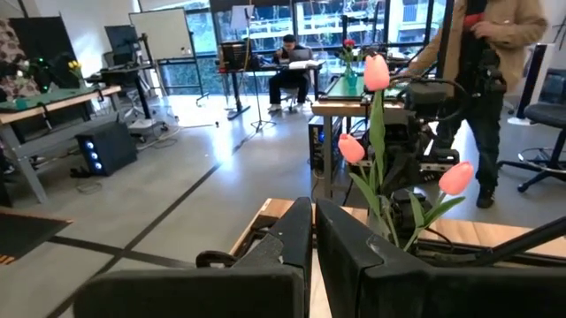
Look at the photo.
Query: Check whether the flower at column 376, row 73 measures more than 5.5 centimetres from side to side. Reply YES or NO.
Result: NO.
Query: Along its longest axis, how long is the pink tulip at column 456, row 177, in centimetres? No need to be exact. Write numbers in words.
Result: Five centimetres.
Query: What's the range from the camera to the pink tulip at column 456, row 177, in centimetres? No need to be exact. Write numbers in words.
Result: Forty-one centimetres.
